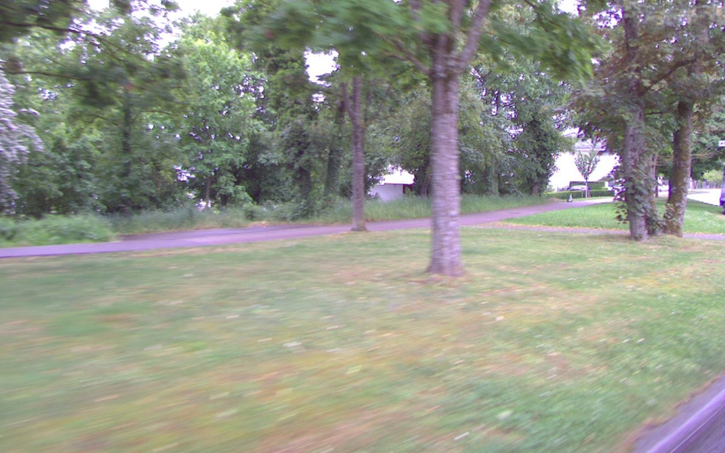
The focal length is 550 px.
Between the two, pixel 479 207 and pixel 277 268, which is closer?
pixel 277 268

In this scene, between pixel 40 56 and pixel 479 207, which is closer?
pixel 40 56

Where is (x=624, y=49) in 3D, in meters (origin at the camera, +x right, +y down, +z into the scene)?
(6.30, -4.12, 13.33)

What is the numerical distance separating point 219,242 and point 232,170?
25699 millimetres

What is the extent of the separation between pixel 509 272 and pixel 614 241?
243 inches

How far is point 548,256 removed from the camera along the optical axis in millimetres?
9983

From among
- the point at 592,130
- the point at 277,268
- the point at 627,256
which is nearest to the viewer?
the point at 277,268

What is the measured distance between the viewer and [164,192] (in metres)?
37.9

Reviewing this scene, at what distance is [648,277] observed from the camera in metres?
8.15

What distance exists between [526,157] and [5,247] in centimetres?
3335

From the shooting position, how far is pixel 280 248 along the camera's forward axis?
10692mm

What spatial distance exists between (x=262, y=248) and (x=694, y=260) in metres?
7.97

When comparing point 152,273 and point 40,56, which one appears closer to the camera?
point 152,273

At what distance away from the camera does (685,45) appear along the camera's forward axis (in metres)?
13.8

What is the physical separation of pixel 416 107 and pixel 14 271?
22.8m

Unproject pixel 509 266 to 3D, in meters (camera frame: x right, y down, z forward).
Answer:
(2.26, 0.58, 8.71)

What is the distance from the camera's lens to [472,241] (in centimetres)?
1205

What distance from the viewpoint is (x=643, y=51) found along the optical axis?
42.2 feet

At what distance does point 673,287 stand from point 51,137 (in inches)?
1133

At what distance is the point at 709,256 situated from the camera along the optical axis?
36.2 feet

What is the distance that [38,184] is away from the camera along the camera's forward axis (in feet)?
76.3

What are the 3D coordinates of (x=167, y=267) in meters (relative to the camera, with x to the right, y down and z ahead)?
(-2.64, 0.54, 7.38)

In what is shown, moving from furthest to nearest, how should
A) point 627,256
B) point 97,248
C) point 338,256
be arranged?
point 97,248, point 627,256, point 338,256
